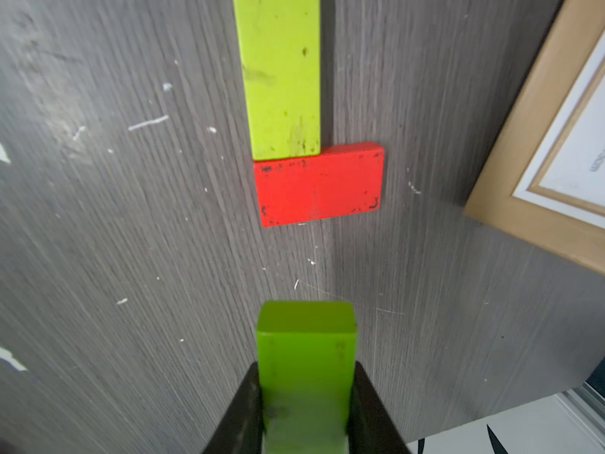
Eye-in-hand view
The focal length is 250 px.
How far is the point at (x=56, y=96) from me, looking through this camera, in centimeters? 10
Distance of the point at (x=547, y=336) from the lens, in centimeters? 26
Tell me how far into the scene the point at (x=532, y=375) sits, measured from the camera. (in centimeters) 30
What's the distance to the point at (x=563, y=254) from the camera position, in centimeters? 12
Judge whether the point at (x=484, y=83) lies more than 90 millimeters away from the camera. Yep
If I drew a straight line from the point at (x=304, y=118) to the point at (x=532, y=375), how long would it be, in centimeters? 39
